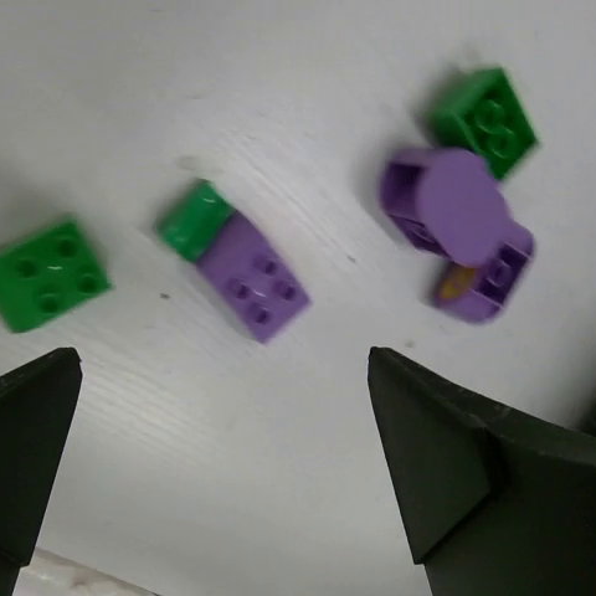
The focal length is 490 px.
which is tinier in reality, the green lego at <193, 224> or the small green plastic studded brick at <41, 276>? the green lego
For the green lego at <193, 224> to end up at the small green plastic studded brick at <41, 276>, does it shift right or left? left
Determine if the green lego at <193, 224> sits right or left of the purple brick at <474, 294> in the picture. left
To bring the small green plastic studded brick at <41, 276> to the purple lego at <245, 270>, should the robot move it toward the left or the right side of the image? right
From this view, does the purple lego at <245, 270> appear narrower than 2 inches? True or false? true
